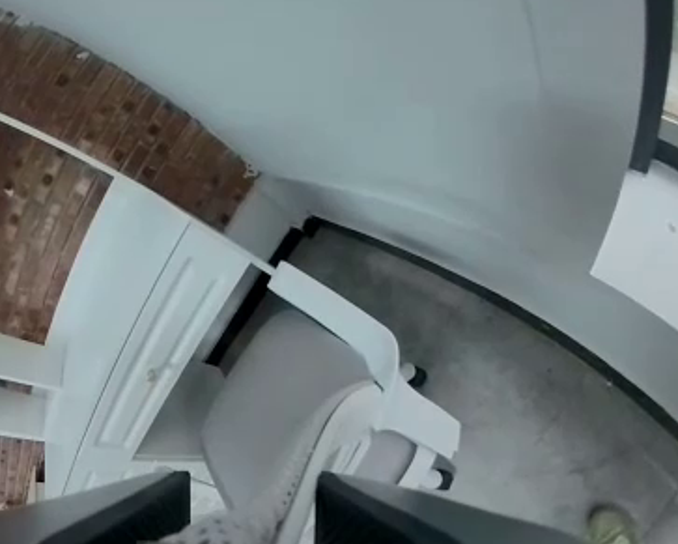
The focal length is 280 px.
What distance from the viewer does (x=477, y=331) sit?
0.813m

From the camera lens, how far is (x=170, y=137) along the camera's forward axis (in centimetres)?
87.5

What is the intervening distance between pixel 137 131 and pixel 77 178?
0.837ft

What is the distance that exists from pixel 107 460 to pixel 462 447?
93.1 centimetres

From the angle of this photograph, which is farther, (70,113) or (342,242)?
(342,242)

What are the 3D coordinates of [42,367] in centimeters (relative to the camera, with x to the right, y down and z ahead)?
(-95.2, 26.2, 55.9)

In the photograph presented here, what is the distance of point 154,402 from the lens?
1.539 ft

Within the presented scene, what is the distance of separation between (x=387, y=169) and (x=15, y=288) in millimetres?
1215

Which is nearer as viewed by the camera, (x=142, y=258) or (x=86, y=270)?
(x=142, y=258)

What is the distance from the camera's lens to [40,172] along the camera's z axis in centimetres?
59.1

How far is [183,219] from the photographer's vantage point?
0.414 meters

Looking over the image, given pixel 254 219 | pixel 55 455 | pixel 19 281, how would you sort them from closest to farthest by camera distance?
pixel 55 455, pixel 19 281, pixel 254 219

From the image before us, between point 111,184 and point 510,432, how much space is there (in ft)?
4.444

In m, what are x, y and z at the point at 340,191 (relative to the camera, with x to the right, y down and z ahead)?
(0.010, -0.238, 0.872)

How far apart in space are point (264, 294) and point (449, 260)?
84.7 centimetres

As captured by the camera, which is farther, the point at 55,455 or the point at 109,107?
the point at 109,107

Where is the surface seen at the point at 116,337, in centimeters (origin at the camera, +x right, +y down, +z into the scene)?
(-39.3, 10.2, 39.4)

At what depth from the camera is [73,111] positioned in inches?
24.38

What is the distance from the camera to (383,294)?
1015 millimetres

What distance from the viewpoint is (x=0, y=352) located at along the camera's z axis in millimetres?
463

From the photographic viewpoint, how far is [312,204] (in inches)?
45.59

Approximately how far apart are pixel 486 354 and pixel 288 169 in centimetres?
82.3

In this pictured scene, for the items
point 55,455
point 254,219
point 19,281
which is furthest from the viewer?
point 254,219
